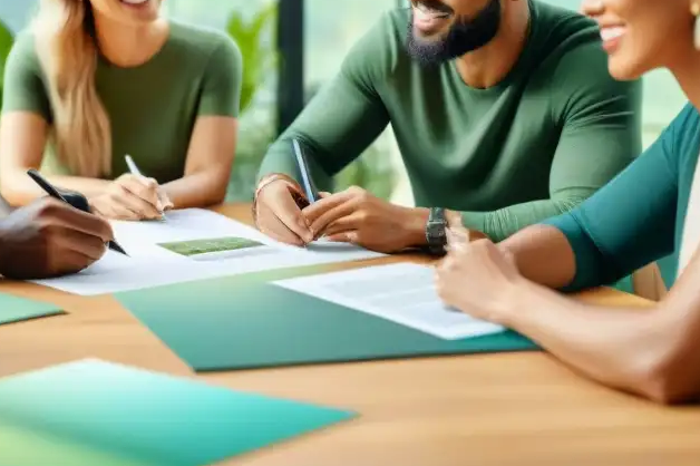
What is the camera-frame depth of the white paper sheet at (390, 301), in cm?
147.2
